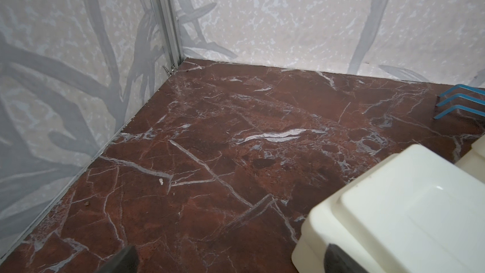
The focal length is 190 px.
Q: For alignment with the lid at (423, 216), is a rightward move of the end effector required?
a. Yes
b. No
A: a
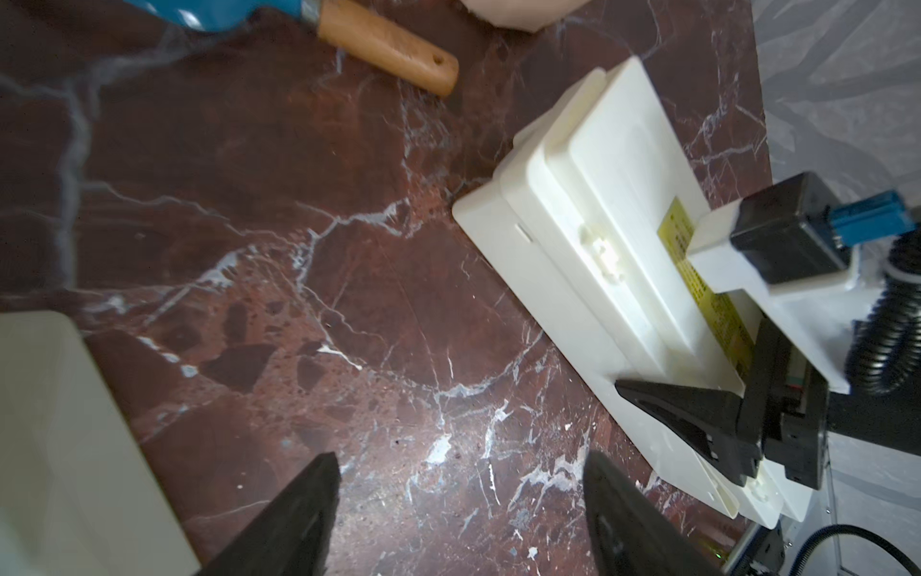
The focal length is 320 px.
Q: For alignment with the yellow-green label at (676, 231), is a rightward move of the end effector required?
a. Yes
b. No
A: a
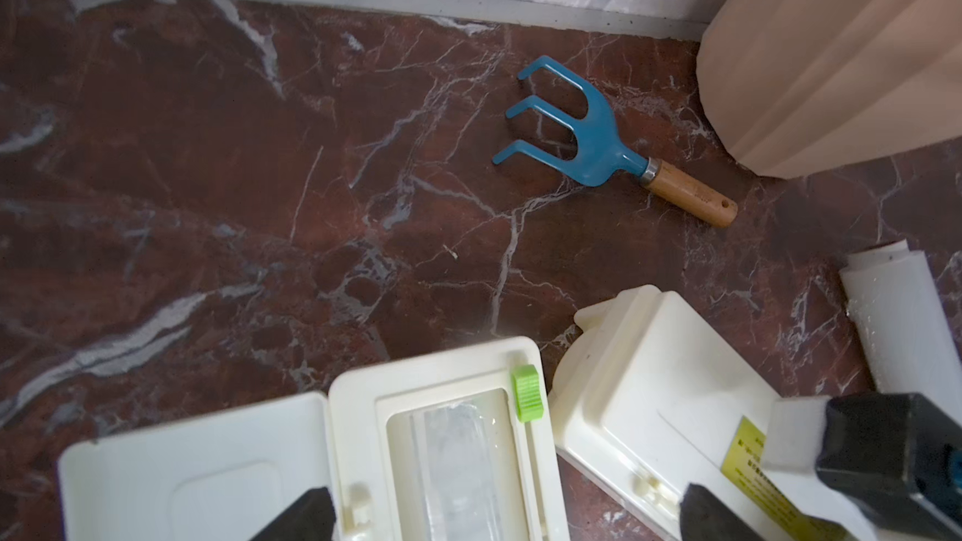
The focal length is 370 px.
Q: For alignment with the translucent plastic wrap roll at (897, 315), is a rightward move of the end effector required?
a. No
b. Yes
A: b
